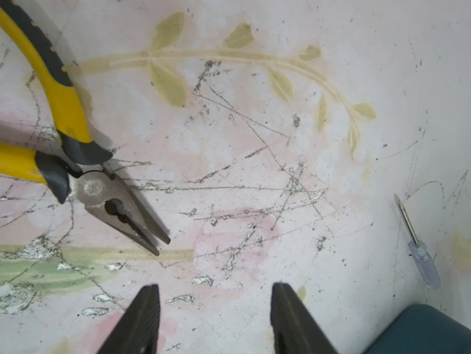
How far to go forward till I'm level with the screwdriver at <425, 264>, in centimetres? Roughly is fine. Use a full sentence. To be level with the screwdriver at <425, 264>, the gripper must still advance 16cm.
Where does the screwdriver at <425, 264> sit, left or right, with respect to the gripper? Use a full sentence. To grasp the screwdriver at <425, 264>, the jaws have to slide right.
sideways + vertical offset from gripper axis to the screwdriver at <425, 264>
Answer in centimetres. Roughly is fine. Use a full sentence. The sideways and vertical offset from the gripper's axis to the screwdriver at <425, 264> is 24cm to the right and 17cm down.
